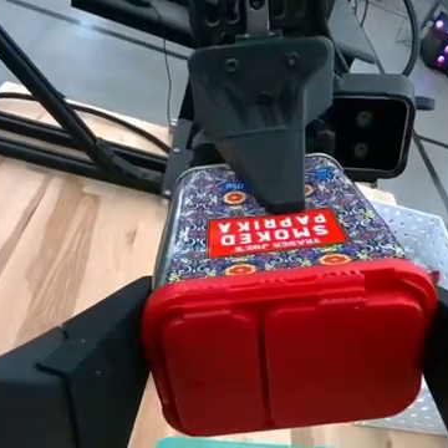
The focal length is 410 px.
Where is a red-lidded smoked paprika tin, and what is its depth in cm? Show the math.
Location: (290, 305)
Edge pixels: (146, 307), (430, 277)
Span in pixels = √((430 - 146)² + (307 - 277)²) = 286 px
Actual span ≈ 6.0 cm
Depth = focal length · actual span / span in pixels = 410 · 6.0 / 286 = 8.6 cm
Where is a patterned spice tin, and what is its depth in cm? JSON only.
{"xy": [224, 240], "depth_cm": 10.5}
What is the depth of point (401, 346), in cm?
8.8
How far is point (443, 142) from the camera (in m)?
3.421
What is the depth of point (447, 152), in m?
3.323
